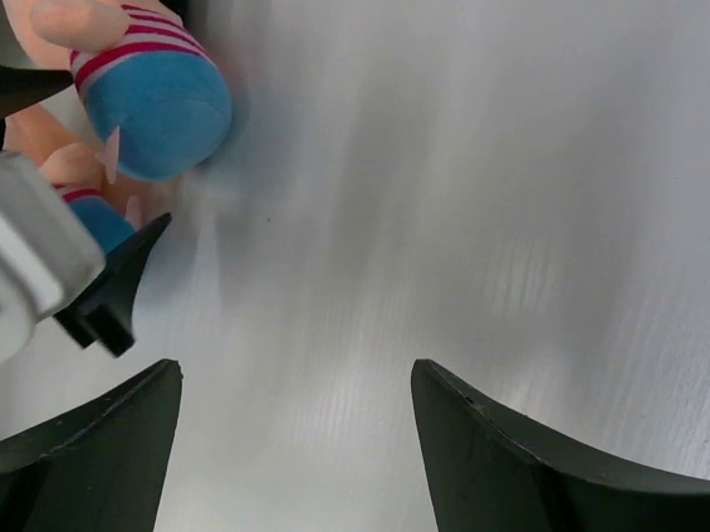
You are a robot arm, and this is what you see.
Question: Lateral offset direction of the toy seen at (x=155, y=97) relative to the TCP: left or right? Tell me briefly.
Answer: Easy: left.

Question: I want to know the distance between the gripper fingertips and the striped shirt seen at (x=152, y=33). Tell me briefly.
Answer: Distance is 0.189 m.

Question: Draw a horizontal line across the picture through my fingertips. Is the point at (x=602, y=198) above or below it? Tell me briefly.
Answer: The point at (x=602, y=198) appears above the fingertips in the picture.

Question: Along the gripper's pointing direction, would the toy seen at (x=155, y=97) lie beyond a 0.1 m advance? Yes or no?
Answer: Yes

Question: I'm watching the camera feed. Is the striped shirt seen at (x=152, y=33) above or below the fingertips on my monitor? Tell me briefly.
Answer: The striped shirt seen at (x=152, y=33) appears above the fingertips in the picture.

